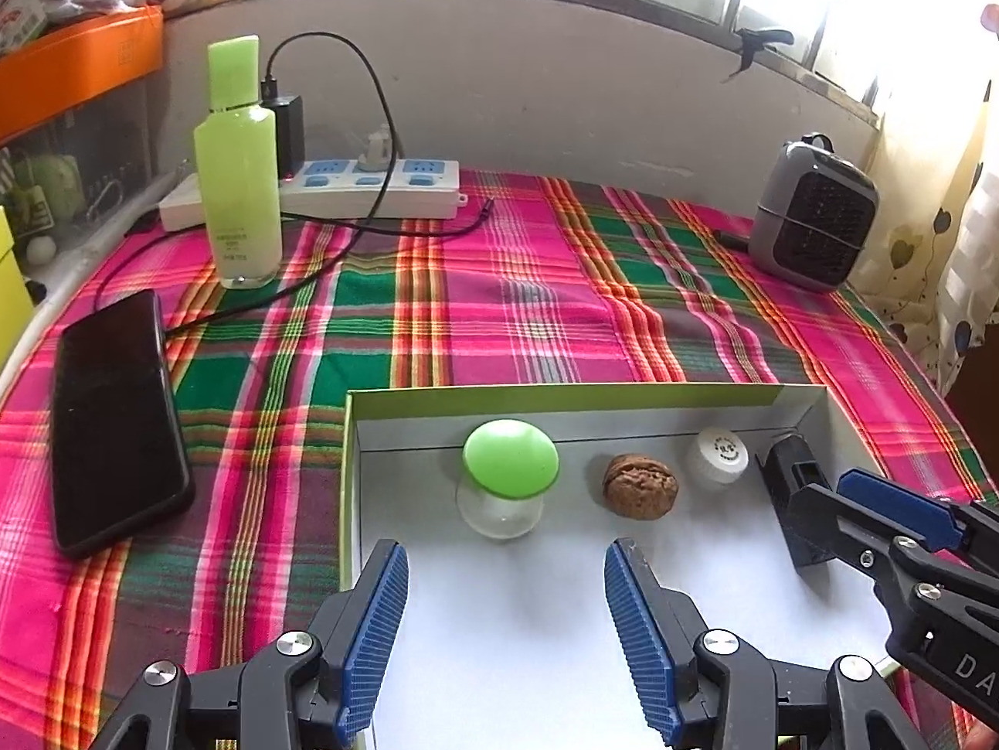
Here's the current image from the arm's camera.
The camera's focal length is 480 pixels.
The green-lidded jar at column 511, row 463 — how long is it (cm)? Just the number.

4.4

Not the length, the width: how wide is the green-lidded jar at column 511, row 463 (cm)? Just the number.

2.9

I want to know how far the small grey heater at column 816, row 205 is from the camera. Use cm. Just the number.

31.2

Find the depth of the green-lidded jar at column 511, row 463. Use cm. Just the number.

15.9

